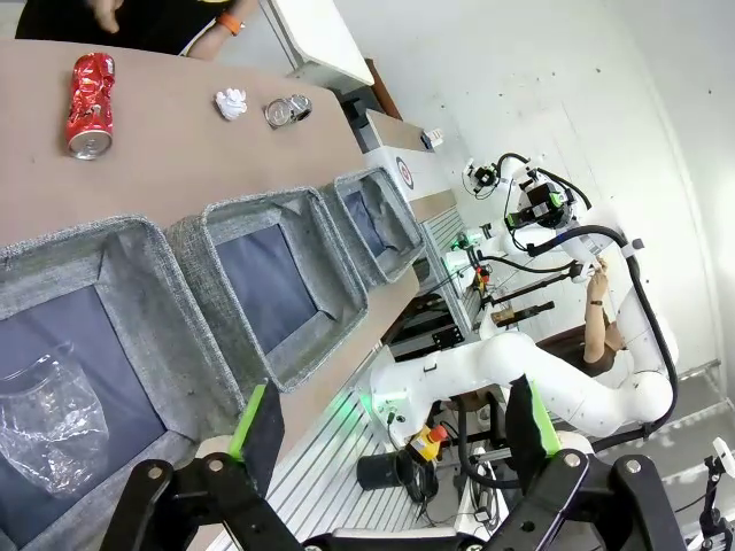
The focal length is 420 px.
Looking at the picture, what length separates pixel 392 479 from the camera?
0.82m

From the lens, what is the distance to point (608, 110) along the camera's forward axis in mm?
2759

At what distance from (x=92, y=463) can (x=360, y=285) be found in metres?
0.47

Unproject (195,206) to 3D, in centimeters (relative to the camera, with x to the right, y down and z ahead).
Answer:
(-22.7, -9.9, 50.4)

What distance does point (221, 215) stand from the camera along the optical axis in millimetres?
480

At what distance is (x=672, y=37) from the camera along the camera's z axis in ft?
6.03

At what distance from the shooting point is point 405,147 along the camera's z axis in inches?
86.85

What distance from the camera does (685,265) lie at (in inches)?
111.59

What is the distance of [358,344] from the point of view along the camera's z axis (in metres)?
0.75

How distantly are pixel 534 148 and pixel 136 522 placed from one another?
3.50 meters

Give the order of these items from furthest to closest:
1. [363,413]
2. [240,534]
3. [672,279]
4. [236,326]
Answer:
[672,279] → [363,413] → [236,326] → [240,534]

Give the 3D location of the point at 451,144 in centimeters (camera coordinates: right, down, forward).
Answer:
(68.0, -115.1, 330.3)

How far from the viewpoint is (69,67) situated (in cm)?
35.6

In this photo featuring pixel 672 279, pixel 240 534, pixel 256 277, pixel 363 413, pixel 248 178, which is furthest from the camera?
pixel 672 279

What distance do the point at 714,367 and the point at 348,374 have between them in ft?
13.21

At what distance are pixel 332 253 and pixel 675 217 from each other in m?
3.37

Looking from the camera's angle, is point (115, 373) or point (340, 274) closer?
point (115, 373)

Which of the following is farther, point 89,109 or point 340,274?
point 340,274

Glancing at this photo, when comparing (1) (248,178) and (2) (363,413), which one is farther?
(2) (363,413)

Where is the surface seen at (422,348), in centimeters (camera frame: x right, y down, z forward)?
(26.9, 34.5, 214.2)

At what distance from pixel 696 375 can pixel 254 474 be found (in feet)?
14.26

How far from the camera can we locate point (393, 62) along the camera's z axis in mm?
3235

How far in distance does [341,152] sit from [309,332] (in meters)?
0.53
